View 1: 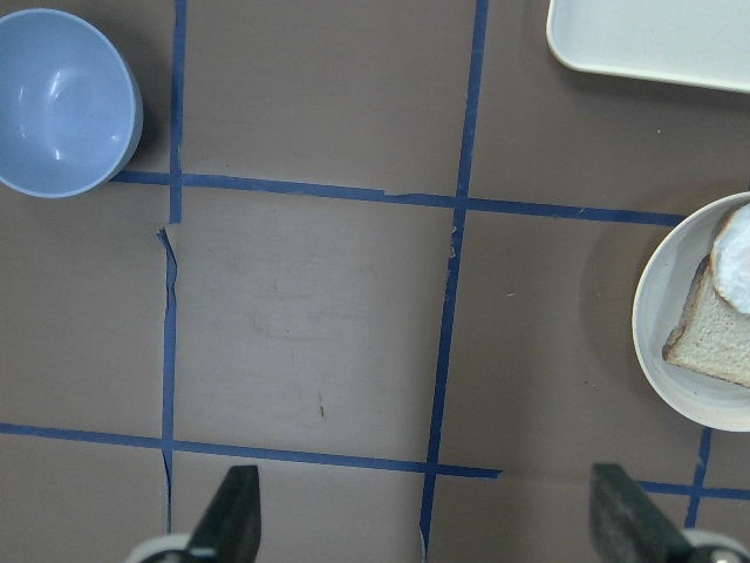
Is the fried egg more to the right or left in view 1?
Right.
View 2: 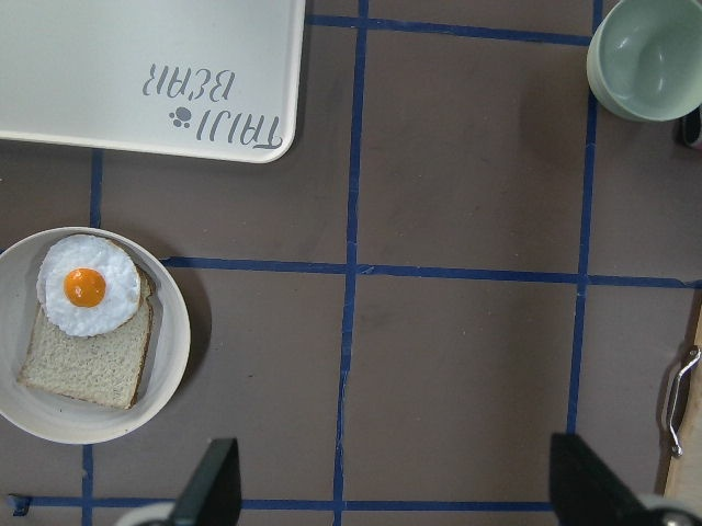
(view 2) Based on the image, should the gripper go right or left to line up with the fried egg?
Left.
